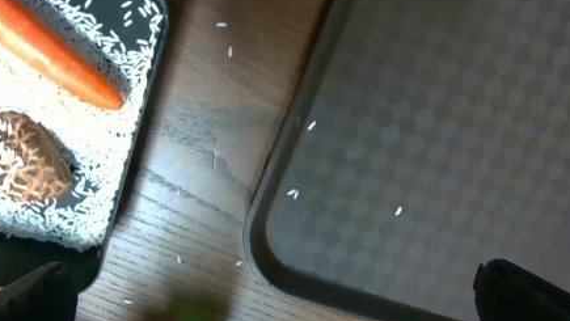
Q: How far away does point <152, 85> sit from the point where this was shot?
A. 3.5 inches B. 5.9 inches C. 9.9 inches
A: C
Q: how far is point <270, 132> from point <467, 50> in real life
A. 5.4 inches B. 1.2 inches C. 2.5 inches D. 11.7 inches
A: A
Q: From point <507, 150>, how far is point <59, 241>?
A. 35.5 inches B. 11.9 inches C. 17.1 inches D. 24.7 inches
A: B
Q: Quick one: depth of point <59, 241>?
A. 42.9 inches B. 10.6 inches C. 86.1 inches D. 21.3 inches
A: B
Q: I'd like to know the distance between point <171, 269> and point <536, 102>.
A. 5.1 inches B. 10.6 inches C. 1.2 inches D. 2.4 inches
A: B
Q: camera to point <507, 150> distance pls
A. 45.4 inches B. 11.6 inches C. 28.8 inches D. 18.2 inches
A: B
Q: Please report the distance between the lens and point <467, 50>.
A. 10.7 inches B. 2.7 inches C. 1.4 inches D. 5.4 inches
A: A
